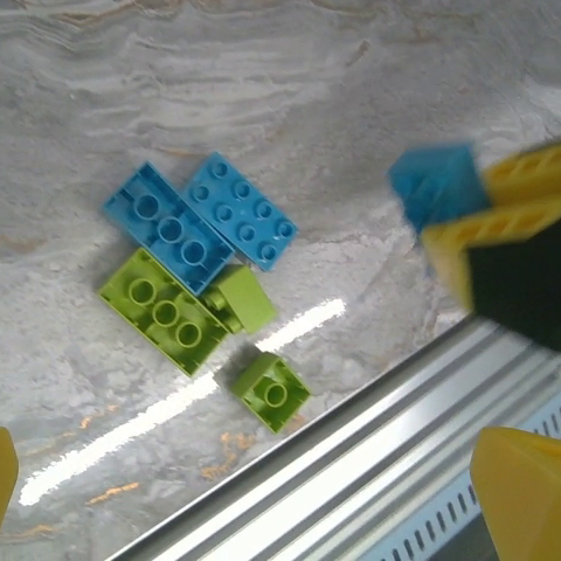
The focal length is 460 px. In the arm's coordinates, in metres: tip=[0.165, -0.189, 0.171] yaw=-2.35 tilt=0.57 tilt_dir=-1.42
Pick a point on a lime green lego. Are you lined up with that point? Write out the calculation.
Lime green lego: at (143, 291)
Spot straight below the gripper: (133, 347)
Offset right in the picture ≈ 0.002 m
Offset up in the picture ≈ 0.030 m
Picture right, in the arm's axes = (cos(yaw), sin(yaw)) = (cos(-2.35), sin(-2.35)) = (-0.703, -0.711)
Picture up, in the arm's axes = (-sin(yaw), cos(yaw)) = (0.711, -0.703)
Move = offset right × picture right + offset up × picture up = 0.002 × (-0.703, -0.711) + 0.030 × (0.711, -0.703) = (0.020, -0.023) m
Goal = tip + move = (0.165, -0.189) + (0.020, -0.023) = (0.185, -0.212) m
Distance to move = √(0.020² + (-0.023)²) = 0.030 m
Lined up (within 0.02 m)? 0.030 ≥ 0.02, so no
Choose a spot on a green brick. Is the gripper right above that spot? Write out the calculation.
Green brick: at (236, 298)
Spot straight below the gripper: (133, 347)
Offset right in the picture ≈ 0.047 m
Offset up in the picture ≈ 0.027 m
Picture right, in the arm's axes = (cos(yaw), sin(yaw)) = (cos(-2.35), sin(-2.35)) = (-0.703, -0.711)
Picture up, in the arm's axes = (-sin(yaw), cos(yaw)) = (0.711, -0.703)
Move = offset right × picture right + offset up × picture up = 0.047 × (-0.703, -0.711) + 0.027 × (0.711, -0.703) = (-0.014, -0.052) m
Goal = tip + move = (0.165, -0.189) + (-0.014, -0.052) = (0.151, -0.241) m
Distance to move = √((-0.014)² + (-0.052)²) = 0.054 m
Lined up (within 0.02 m)? 0.054 ≥ 0.02, so no
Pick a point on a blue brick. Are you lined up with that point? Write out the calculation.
Blue brick: at (145, 207)
Spot straight below the gripper: (133, 347)
Offset right in the picture ≈ 0.003 m
Offset up in the picture ≈ 0.072 m
Picture right, in the arm's axes = (cos(yaw), sin(yaw)) = (cos(-2.35), sin(-2.35)) = (-0.703, -0.711)
Picture up, in the arm's axes = (-sin(yaw), cos(yaw)) = (0.711, -0.703)
Move = offset right × picture right + offset up × picture up = 0.003 × (-0.703, -0.711) + 0.072 × (0.711, -0.703) = (0.049, -0.053) m
Goal = tip + move = (0.165, -0.189) + (0.049, -0.053) = (0.214, -0.242) m
Distance to move = √(0.049² + (-0.053)²) = 0.072 m
Lined up (within 0.02 m)? 0.072 ≥ 0.02, so no
